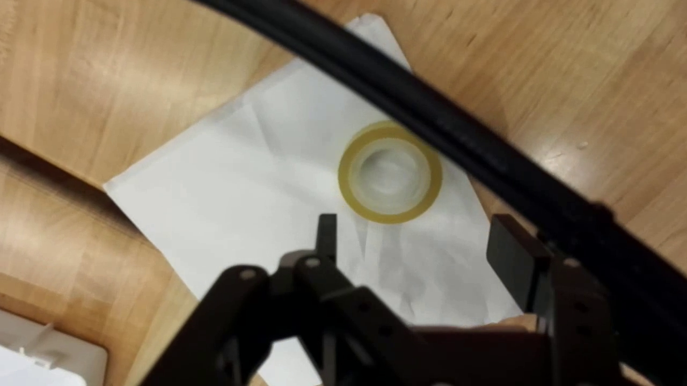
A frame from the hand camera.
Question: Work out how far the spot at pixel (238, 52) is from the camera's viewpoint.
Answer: Roughly 7.0 inches from the viewpoint.

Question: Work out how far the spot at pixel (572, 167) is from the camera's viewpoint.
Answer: Roughly 7.0 inches from the viewpoint.

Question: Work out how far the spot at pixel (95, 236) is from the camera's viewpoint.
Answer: Roughly 8.9 inches from the viewpoint.

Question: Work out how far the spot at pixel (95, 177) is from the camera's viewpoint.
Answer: Roughly 8.3 inches from the viewpoint.

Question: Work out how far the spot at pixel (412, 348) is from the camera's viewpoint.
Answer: Roughly 3.1 inches from the viewpoint.

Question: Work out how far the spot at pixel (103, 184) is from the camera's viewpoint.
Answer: Roughly 8.3 inches from the viewpoint.

